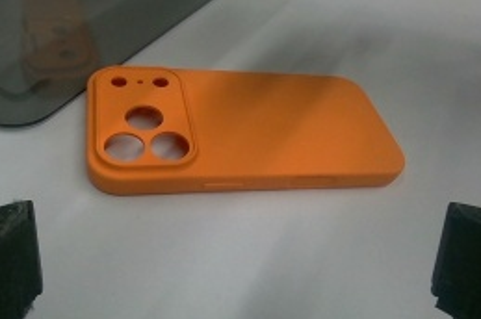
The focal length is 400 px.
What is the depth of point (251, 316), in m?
0.15
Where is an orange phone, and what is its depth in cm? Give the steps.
Position in the image: (195, 130)
Opposite edges: (88, 130), (389, 130)
Span in the image = 389 - 88 = 301 px
Real span ≈ 15.2 cm
Distance = focal length · real span / span in the image = 400 · 15.2 / 301 = 20.2 cm
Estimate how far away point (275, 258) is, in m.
0.17
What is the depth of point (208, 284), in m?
0.15
